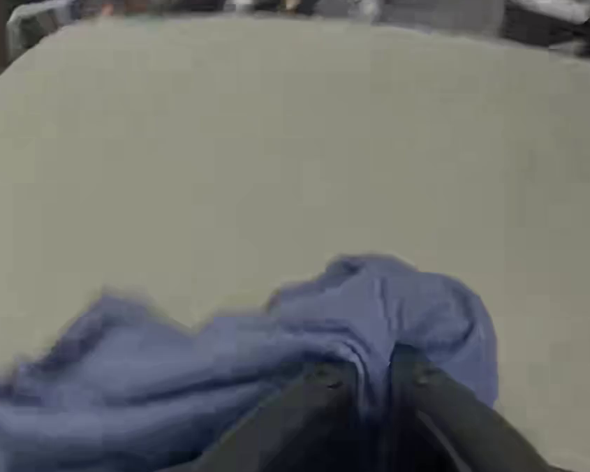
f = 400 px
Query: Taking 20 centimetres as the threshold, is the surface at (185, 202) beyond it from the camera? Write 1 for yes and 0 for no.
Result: 1
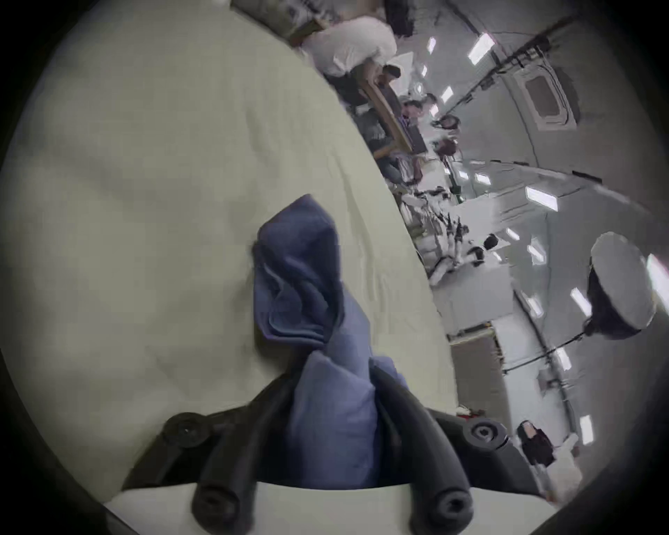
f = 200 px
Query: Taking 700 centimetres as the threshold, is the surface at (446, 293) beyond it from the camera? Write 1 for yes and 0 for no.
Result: 0
